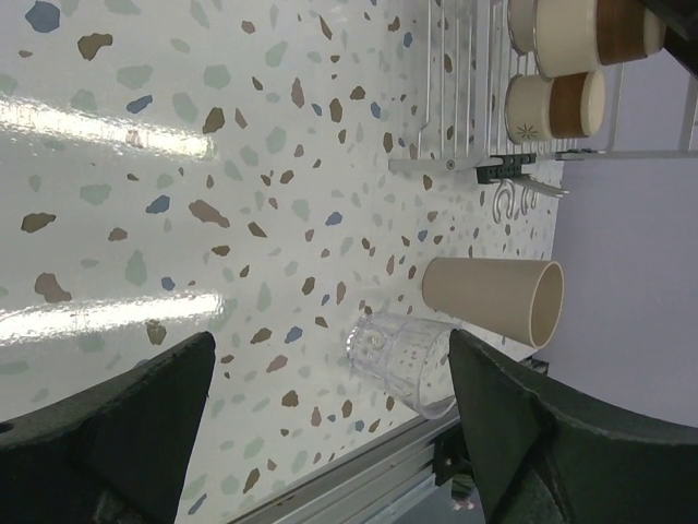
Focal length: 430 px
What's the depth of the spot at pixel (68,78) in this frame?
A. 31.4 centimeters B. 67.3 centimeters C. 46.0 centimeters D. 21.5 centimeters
D

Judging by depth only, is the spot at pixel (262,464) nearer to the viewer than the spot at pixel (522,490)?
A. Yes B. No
B

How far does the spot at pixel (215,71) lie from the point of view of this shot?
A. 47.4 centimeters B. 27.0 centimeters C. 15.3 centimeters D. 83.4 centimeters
B

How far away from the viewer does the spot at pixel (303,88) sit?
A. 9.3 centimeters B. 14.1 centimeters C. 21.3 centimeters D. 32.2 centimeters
D

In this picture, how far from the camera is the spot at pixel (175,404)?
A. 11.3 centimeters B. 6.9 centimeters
A

